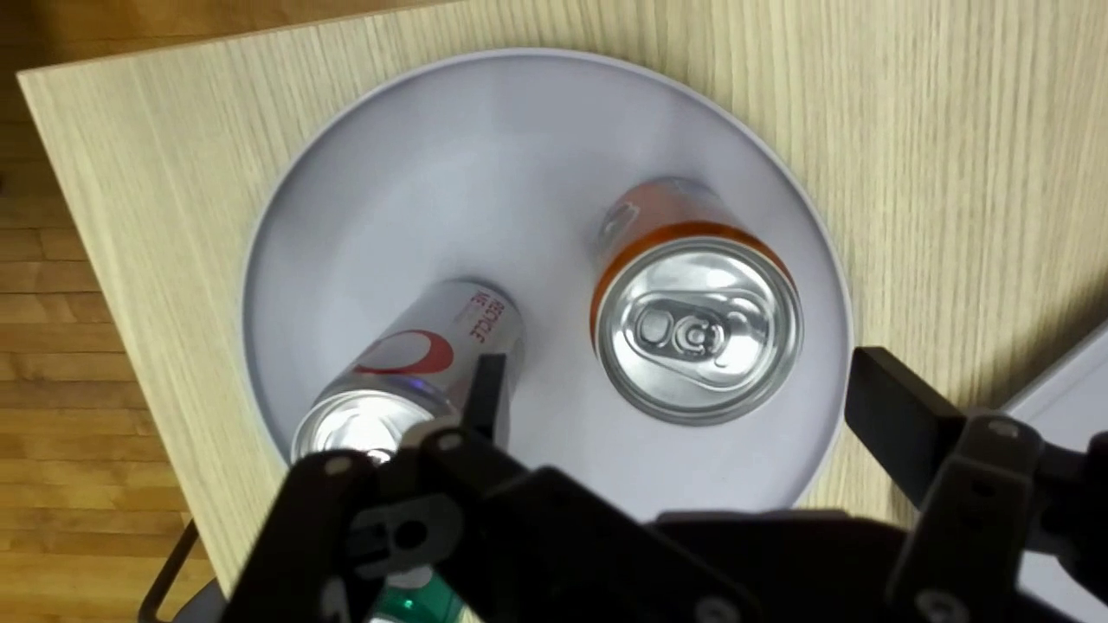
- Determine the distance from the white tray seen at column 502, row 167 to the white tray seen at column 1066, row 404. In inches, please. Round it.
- About 10in, straight-line.
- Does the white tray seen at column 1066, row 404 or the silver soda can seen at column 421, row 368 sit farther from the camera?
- My answer is the white tray.
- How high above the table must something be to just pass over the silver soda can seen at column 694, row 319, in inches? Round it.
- It reaches 4in.
